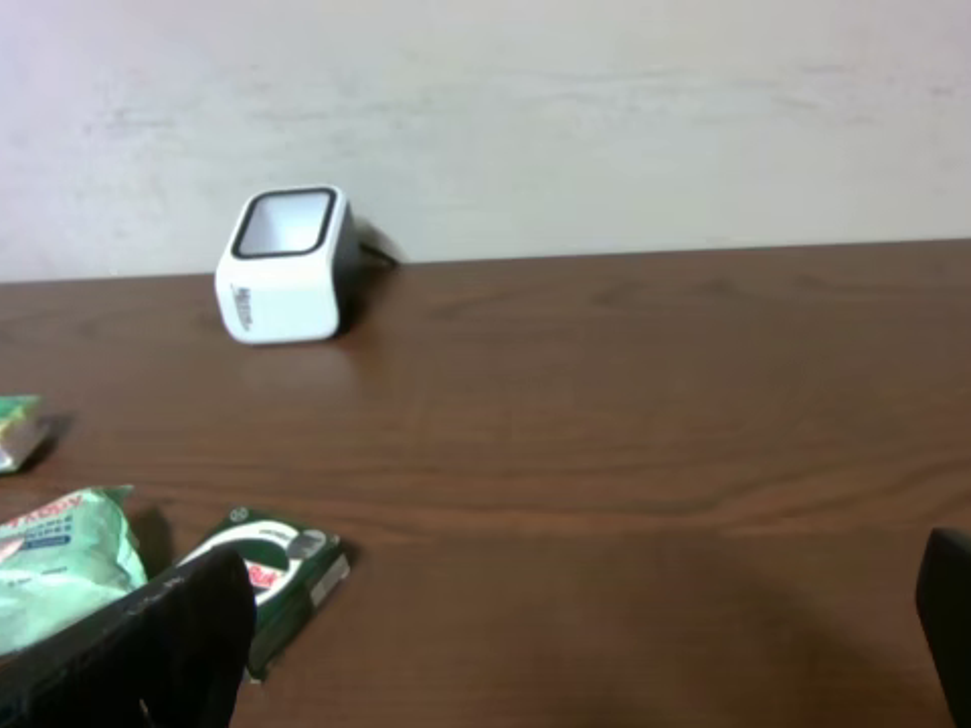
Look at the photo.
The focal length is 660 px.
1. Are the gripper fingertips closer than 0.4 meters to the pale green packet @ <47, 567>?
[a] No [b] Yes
b
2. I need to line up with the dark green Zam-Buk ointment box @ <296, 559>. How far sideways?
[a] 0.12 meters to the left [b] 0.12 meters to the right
a
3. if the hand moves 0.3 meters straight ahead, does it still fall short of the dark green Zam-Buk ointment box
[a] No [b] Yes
a
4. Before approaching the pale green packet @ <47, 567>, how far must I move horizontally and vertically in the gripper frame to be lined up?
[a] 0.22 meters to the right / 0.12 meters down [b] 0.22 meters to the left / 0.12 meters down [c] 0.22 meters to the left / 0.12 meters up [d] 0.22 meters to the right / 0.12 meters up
b
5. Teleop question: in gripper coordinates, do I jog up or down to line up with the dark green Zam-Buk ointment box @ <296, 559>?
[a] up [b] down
b
